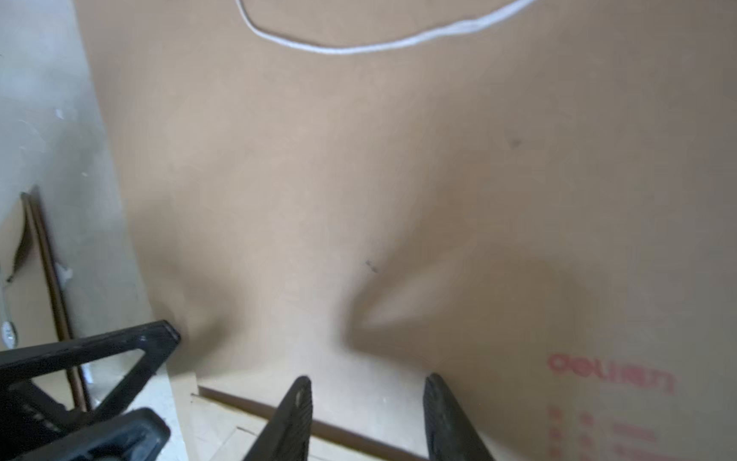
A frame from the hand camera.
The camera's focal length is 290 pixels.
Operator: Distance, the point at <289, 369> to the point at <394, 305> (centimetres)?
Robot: 5.6 cm
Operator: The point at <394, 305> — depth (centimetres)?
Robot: 9.4 cm
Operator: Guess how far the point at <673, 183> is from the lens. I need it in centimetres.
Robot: 6.2 cm
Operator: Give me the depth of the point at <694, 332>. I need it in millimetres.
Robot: 64 mm
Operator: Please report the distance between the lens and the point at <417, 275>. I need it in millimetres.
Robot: 90 mm
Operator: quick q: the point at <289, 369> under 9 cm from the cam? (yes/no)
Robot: no
